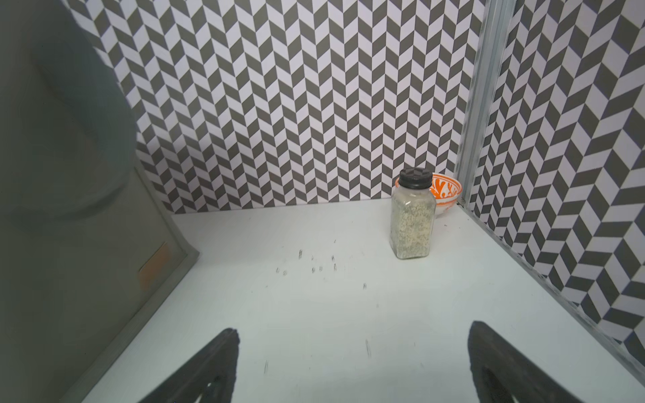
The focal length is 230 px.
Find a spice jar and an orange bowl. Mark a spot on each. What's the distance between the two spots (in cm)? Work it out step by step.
Spice jar: at (414, 219), depth ≈ 30.3 cm
Orange bowl: at (446, 194), depth ≈ 43.2 cm
Gap in the image plane ≈ 11.6 cm
Depth gap = 43.2 - 30.3 = 12.9 cm
Total distance = sqrt(gap in the image plane^2 + depth gap^2) = sqrt(11.6^2 + 12.9^2) = 17.3 cm
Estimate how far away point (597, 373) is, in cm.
20.2
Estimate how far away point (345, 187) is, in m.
0.528
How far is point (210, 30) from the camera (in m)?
0.385
